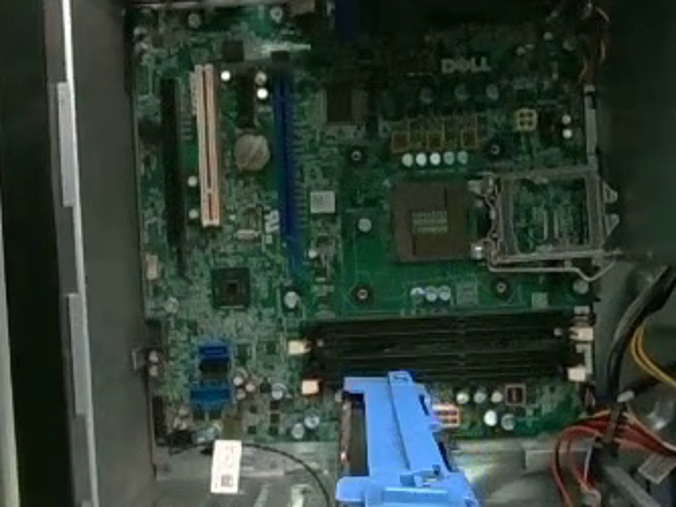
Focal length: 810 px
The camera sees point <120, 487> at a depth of forty centimetres.
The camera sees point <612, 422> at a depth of forty centimetres.
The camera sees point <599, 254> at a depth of forty centimetres.
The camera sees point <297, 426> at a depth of forty-four centimetres.
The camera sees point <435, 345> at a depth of forty-three centimetres.
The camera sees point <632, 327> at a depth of forty-two centimetres.
